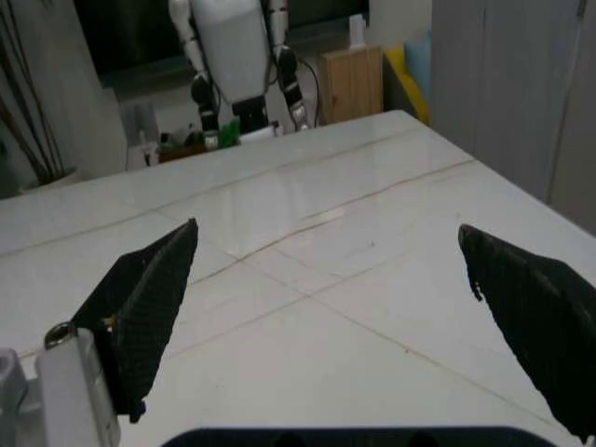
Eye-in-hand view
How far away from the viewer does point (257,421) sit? Estimated at 25.7 centimeters.
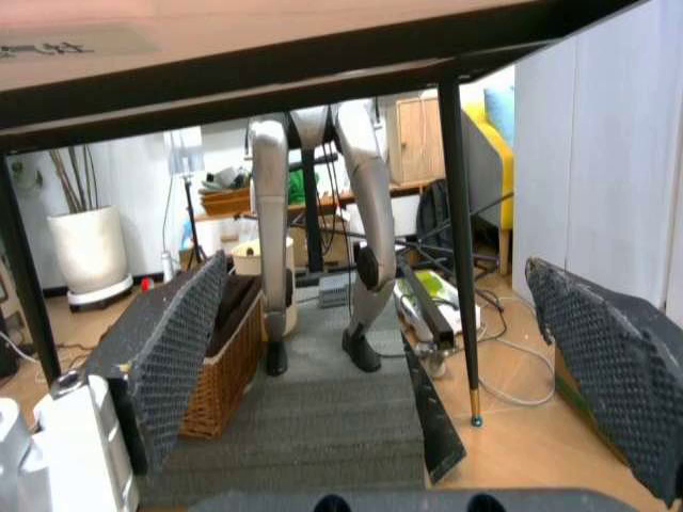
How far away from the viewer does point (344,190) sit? Estimated at 240.4 centimeters.
